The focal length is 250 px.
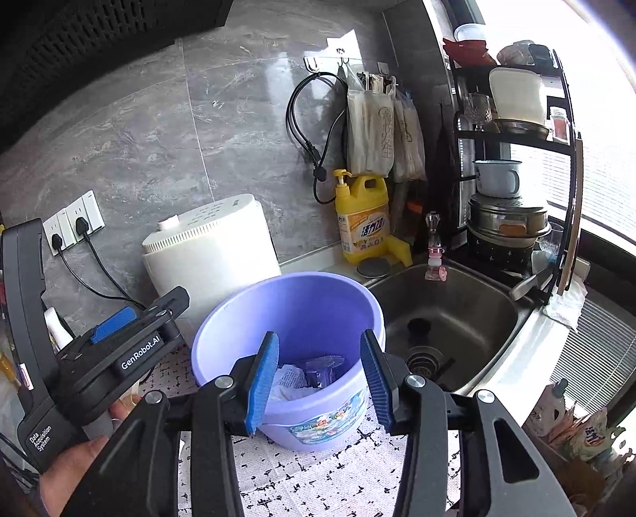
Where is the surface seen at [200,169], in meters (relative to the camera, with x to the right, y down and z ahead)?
(-0.247, -0.217, 0.439)

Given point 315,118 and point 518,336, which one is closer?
point 518,336

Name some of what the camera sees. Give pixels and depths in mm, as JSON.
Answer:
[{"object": "purple bucket", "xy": [288, 318], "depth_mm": 334}]

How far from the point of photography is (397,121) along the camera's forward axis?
0.51 meters

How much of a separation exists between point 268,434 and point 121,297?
0.46 m

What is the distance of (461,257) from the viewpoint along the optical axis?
54.8cm

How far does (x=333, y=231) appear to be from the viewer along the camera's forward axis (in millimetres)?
645

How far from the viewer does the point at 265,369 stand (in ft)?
0.29

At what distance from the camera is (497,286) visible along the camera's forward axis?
44.1 centimetres

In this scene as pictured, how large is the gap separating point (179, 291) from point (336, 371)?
247mm

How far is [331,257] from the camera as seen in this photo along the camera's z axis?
2.148 feet

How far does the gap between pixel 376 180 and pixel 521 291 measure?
426mm

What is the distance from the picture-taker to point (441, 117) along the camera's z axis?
49.4 cm

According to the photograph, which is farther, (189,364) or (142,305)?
(142,305)

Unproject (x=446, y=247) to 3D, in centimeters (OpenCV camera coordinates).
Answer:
(34.2, -6.7, 58.4)

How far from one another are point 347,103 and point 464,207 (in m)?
0.42

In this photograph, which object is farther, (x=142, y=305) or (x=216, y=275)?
(x=142, y=305)

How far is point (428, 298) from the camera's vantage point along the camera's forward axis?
1.946 feet
